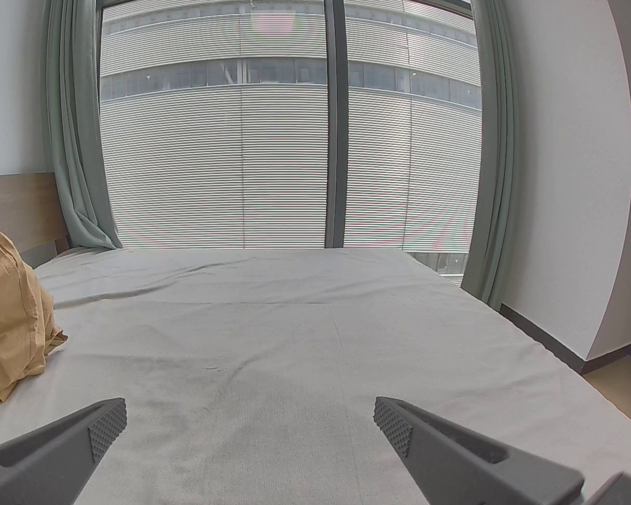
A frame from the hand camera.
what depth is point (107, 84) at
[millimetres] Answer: Roughly 1101 millimetres.
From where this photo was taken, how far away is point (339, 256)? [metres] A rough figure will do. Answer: Estimated at 1.34 metres.
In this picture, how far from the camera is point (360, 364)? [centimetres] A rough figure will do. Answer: Somewhere near 54 centimetres.
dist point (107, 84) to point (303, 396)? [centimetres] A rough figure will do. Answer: ~181 centimetres
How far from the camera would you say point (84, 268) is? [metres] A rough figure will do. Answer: Estimated at 0.93 metres.
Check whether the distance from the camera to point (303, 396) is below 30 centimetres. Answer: nope
